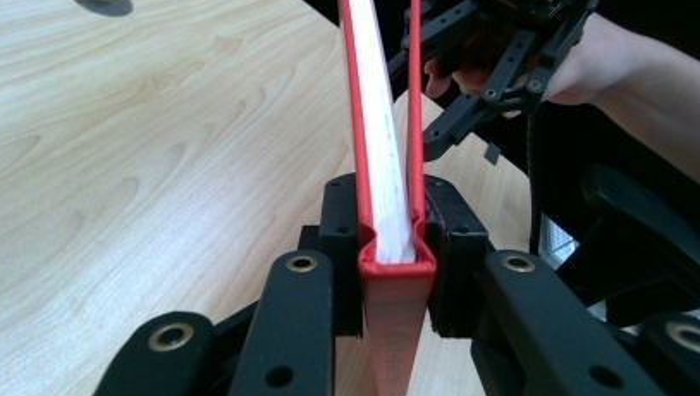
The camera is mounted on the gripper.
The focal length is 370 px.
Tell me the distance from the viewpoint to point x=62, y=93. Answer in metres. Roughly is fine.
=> 0.28 metres.
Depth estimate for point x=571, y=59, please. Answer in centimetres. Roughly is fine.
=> 23 centimetres.
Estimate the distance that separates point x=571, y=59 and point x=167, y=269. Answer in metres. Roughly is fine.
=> 0.29 metres.
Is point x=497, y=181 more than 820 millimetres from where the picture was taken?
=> No.
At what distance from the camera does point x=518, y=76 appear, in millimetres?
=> 204 millimetres.
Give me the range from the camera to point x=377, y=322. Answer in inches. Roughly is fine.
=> 3 inches.
